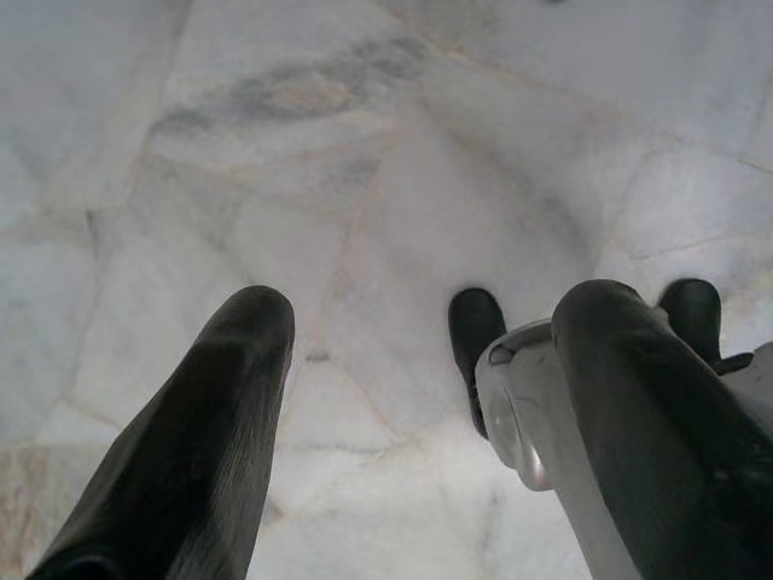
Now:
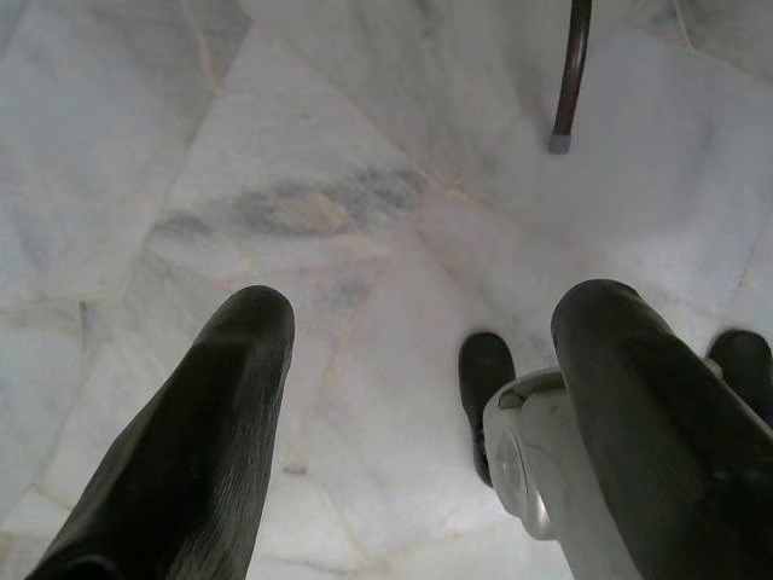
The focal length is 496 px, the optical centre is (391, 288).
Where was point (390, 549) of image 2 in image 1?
[420, 424]
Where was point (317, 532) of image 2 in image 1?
[345, 415]
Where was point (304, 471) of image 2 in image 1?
[328, 357]
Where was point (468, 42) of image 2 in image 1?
out of view
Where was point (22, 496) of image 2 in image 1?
[53, 409]
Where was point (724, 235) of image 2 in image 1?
[740, 70]
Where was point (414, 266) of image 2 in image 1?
[420, 136]
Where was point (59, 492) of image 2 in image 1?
[89, 402]
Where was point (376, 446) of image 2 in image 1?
[397, 324]
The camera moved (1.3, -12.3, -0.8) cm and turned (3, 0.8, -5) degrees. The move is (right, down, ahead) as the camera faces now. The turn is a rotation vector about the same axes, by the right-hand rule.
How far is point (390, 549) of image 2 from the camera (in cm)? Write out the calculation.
Same point in image 1: (420, 424)
Lens distortion: small
Corrected for the turn = (420, 424) rotated by (-3, -0.8, 5) degrees = (400, 454)
Disparity in y = 454 - 549 = -95 px
Pixels from centre = 454 - 288 = 166 px
Depth = (focal length · move down - pixels from centre · move ahead) / disparity = (496 · (-12.3) - 166 · (-0.8)) / (-95) = (-6100.8 - (-132.8)) / (-95) = -5968 / (-95) = 62.8 cm
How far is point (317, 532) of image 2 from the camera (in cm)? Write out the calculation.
Same point in image 1: (345, 415)
Lens distortion: small
Corrected for the turn = (345, 415) rotated by (-3, -0.8, 5) degrees = (325, 438)
Disparity in y = 438 - 532 = -94 px
Pixels from centre = 438 - 288 = 150 px
Depth = (focal length · move down - pixels from centre · move ahead) / disparity = (496 · (-12.3) - 150 · (-0.8)) / (-94) = (-6100.8 - (-120)) / (-94) = -5980.8 / (-94) = 63.6 cm
